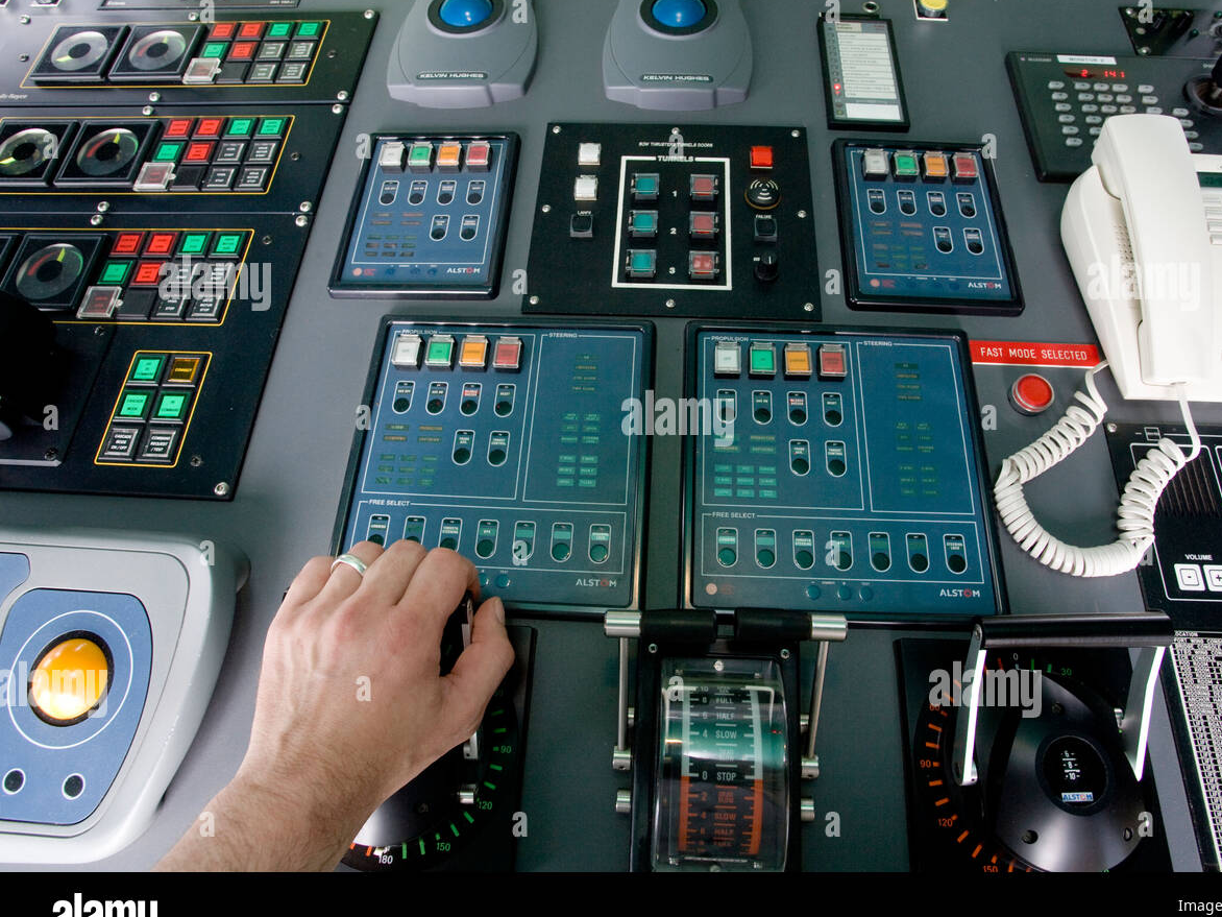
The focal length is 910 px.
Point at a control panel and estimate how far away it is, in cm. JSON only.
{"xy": [835, 473], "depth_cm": 53.6}
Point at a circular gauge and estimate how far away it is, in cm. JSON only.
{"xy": [1029, 779], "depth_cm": 43.2}
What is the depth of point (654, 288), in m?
0.603
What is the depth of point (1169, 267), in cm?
54.7
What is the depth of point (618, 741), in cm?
46.3
